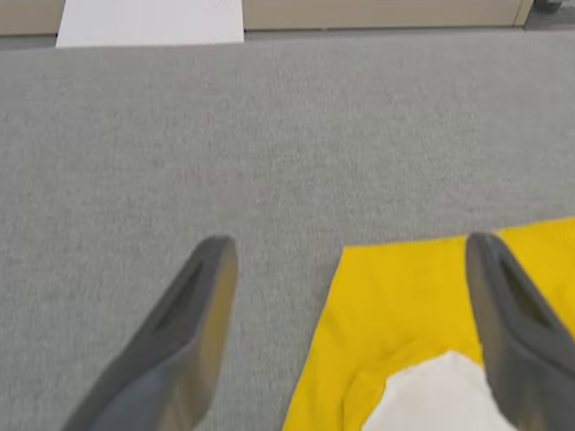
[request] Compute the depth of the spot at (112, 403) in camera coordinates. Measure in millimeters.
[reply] 73
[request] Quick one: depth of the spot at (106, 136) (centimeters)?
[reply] 32.1
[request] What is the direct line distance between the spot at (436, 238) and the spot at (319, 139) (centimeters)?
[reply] 8.7
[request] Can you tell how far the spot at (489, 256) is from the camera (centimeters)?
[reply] 9.4
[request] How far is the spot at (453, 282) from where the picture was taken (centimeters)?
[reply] 26.0
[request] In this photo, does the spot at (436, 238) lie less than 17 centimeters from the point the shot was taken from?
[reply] No.
